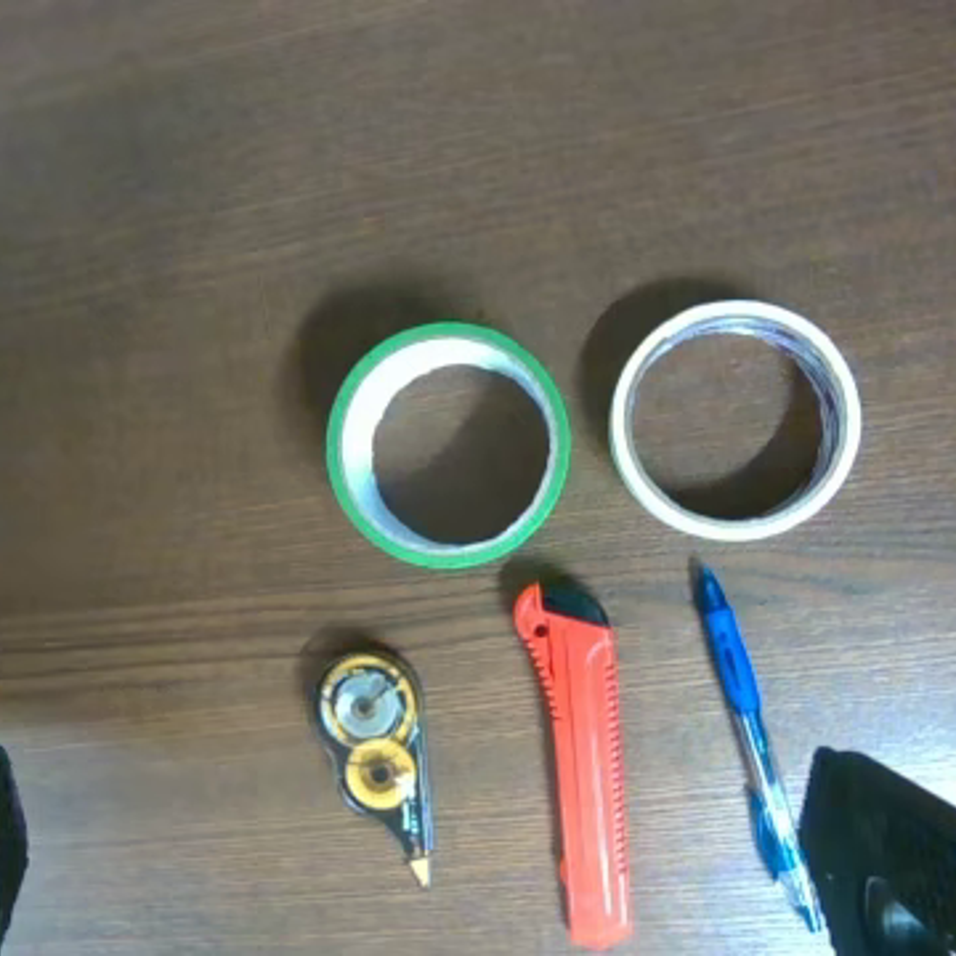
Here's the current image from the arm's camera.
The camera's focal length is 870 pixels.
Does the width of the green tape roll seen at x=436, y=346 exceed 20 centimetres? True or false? false
